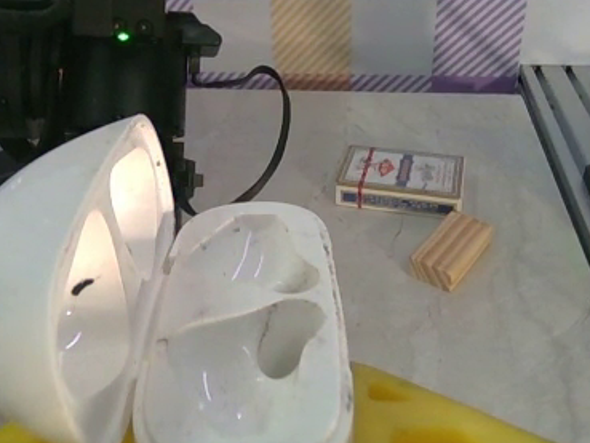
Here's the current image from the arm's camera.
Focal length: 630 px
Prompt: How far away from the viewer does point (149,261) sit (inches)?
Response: Approximately 2.9 inches

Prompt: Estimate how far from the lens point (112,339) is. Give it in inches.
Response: Approximately 2.4 inches

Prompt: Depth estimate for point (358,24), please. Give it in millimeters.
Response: Approximately 667 millimeters

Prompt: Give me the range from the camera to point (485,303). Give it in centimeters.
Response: Approximately 38.2 centimeters

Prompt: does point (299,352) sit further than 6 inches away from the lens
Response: No

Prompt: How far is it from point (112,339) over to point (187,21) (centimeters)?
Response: Approximately 22.8 centimeters

